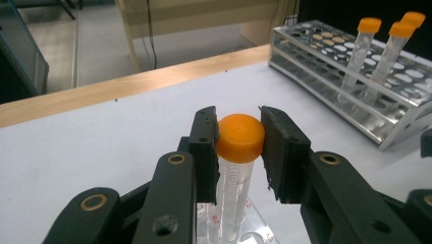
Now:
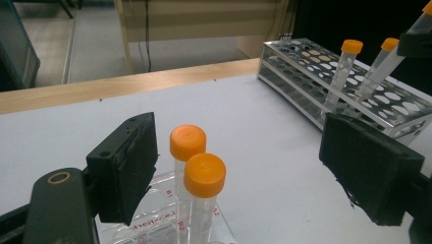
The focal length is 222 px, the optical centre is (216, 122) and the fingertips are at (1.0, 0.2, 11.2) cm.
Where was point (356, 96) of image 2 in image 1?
[374, 76]
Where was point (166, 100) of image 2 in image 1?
[180, 95]
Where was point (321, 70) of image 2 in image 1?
[336, 53]
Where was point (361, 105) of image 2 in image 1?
[381, 85]
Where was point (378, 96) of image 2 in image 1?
[399, 74]
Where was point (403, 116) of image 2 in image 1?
[428, 94]
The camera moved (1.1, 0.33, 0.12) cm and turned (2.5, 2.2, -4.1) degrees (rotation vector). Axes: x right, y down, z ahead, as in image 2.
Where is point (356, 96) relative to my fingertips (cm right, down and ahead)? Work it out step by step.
Same point in image 1: (374, 76)
Lens distortion: small
With the camera's turn undone = (374, 76) rotated by (-2.5, -2.2, 4.1) degrees = (363, 98)
Disparity in x = 363 - 356 = 7 px, too small to triangulate
Depth by eye ≈ 27.5 cm
Right of the camera ≈ 17.5 cm
Down from the camera ≈ -3.3 cm
From the fingertips = (right, down, depth) - fingertips = (17.5, -3.3, 27.5) - (1.0, 0.2, 11.2) = (16.5, -3.5, 16.3) cm
Would closing now pinch that exact spot? no
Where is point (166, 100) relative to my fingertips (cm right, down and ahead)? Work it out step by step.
Same point in image 1: (180, 95)
Lens distortion: small
With the camera's turn undone = (180, 95) rotated by (-2.5, -2.2, 4.1) degrees = (173, 102)
Disparity in x = 173 - 166 = 7 px, too small to triangulate
Depth by eye ≈ 35.9 cm
Right of the camera = (x - centre x) · depth / focal length = (166 - 216) · 35.9 / 222 = -8.1 cm
Down from the camera = (y - centre y) · depth / focal length = (100 - 122) · 35.9 / 222 = -3.6 cm
From the fingertips = (right, down, depth) - fingertips = (-8.1, -3.6, 35.9) - (1.0, 0.2, 11.2) = (-9.1, -3.8, 24.7) cm
Would closing now pinch that exact spot? no
